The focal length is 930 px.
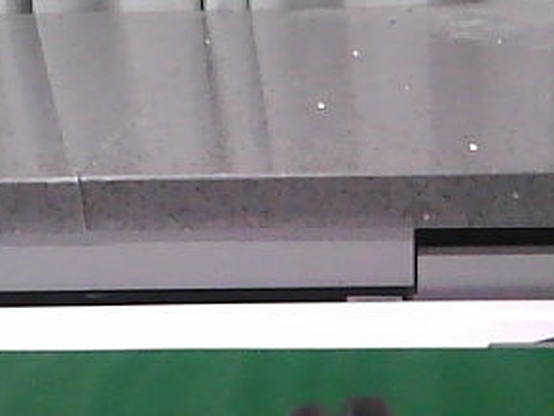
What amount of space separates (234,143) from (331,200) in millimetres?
102

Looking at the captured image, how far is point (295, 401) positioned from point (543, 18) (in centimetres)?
73.8

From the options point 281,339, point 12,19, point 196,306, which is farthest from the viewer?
point 12,19

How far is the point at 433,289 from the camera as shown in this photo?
25.37 inches

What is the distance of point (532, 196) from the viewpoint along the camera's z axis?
0.590 m

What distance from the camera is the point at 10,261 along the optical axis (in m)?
0.660

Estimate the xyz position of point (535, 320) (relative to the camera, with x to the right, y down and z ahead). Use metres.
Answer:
(0.169, 0.073, 0.600)

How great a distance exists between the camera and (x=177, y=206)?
621 millimetres

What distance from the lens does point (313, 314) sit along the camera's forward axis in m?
0.630

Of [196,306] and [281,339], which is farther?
[196,306]

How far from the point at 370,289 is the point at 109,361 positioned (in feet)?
0.799

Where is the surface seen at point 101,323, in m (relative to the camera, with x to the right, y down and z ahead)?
(-0.118, 0.078, 0.636)

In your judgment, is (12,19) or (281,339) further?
(12,19)

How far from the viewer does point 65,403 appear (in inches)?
16.75

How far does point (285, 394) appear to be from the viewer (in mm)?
419

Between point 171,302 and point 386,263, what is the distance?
0.510ft

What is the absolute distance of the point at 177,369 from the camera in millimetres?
444

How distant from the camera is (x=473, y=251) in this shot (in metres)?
0.634

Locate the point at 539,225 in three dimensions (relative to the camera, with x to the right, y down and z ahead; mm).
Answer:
(170, 11, 597)

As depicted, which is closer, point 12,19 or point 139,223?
point 139,223

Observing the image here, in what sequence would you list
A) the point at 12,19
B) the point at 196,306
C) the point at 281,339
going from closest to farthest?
1. the point at 281,339
2. the point at 196,306
3. the point at 12,19

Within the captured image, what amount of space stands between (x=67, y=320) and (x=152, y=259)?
7.0 centimetres
